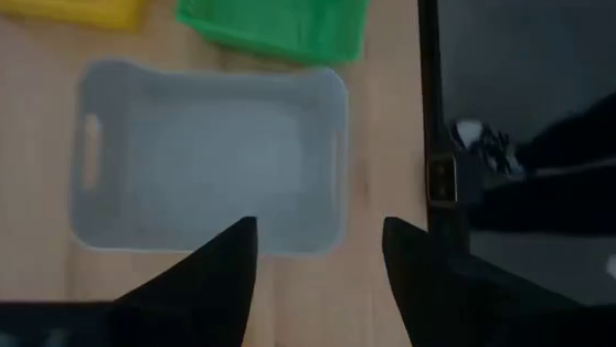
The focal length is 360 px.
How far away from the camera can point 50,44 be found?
12.47 inches

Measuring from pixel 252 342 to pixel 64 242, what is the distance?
7.55 inches

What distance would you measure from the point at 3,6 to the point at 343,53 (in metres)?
0.292

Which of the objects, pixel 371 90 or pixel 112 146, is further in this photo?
pixel 371 90

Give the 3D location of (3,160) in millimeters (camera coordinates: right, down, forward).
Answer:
(-273, -11, 306)

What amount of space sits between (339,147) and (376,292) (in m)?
0.143

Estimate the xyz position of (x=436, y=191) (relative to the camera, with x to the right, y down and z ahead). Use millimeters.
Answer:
(117, 17, 330)

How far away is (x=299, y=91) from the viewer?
344 mm

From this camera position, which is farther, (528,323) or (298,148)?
(298,148)

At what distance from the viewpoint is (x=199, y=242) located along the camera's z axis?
324 millimetres

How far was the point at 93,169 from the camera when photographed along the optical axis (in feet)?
1.035

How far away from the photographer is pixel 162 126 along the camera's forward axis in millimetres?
326

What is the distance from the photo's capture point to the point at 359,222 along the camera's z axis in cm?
34.4

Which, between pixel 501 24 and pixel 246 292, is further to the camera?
pixel 501 24

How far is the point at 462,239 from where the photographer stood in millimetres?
322

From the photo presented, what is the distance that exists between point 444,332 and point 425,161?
0.976 feet

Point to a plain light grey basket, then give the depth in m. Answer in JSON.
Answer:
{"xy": [210, 155], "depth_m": 0.330}

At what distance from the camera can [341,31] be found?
329mm
